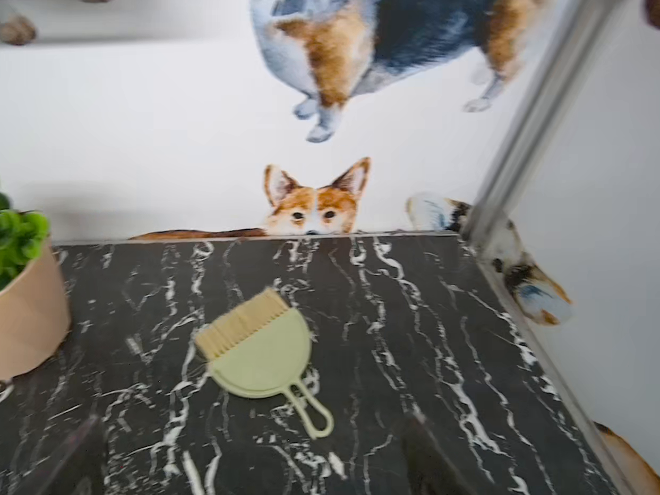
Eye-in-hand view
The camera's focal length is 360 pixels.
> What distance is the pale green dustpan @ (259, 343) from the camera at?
0.388 metres
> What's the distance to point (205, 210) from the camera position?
0.497 metres
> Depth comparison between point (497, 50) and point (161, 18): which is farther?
point (497, 50)
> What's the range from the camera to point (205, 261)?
0.468 metres
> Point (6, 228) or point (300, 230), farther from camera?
point (300, 230)
